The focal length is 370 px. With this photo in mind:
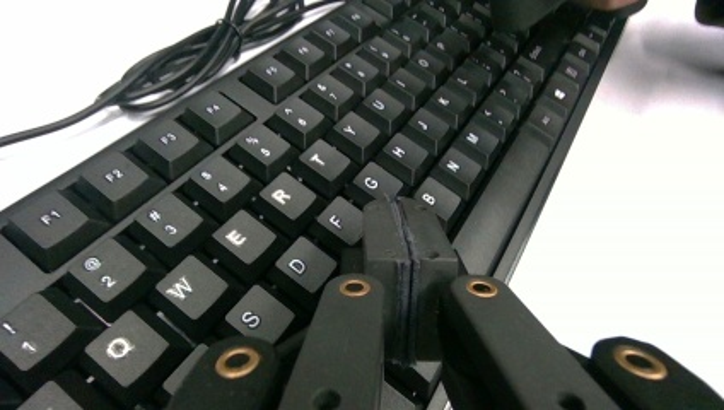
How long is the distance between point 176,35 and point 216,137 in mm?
89

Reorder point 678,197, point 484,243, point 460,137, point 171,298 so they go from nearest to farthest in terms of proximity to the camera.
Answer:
point 171,298 < point 484,243 < point 460,137 < point 678,197

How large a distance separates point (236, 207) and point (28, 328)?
0.182ft

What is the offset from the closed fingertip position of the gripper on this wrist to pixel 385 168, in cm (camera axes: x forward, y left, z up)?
(2.2, 0.1, 2.1)

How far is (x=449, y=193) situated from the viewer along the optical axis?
131 mm

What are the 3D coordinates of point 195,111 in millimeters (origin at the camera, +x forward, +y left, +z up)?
(126, 57, 32)

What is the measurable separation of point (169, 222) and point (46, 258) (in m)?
0.030

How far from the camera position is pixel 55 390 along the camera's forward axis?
0.262 ft

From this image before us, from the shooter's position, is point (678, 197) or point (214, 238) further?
point (678, 197)

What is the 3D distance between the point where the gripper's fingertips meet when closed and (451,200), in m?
0.029

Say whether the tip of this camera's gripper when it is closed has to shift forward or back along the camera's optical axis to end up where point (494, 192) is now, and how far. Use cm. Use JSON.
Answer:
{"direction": "forward", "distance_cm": 2.4}

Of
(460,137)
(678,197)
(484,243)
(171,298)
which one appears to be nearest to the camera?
(171,298)

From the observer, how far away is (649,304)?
0.475 feet

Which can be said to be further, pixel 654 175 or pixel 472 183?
pixel 654 175

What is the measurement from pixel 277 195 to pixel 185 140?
35 millimetres

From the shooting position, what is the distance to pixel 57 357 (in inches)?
3.29

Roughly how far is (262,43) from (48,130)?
0.325ft

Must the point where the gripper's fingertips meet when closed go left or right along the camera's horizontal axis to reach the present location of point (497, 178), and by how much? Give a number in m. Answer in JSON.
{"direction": "right", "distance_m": 0.042}

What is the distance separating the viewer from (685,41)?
271mm

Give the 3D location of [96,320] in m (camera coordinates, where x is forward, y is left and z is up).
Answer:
(0.091, 0.065, -0.028)

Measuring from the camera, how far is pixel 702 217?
0.584ft

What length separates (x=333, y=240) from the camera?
0.375ft

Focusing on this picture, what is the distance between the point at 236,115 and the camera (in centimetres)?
12.8

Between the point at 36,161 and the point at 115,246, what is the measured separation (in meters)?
0.063

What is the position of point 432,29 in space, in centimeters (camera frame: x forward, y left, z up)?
(18.4, -3.5, 8.7)

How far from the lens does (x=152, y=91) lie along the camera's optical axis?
142 mm
